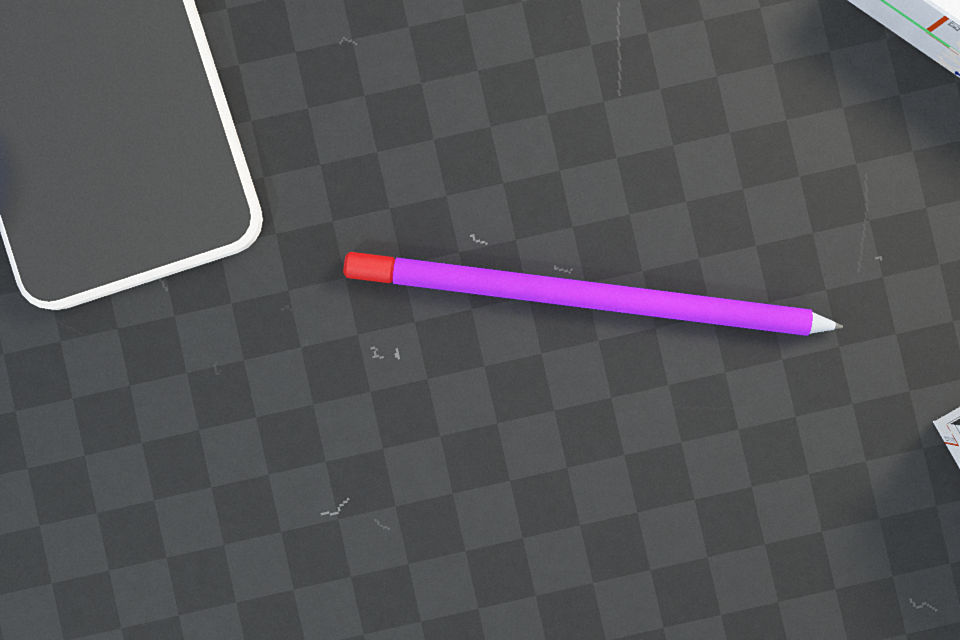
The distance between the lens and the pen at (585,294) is 33 cm.
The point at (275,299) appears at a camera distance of 34 cm.
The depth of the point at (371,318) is 34 cm.
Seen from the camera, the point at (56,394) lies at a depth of 34 cm.
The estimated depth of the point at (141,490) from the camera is 33 cm.
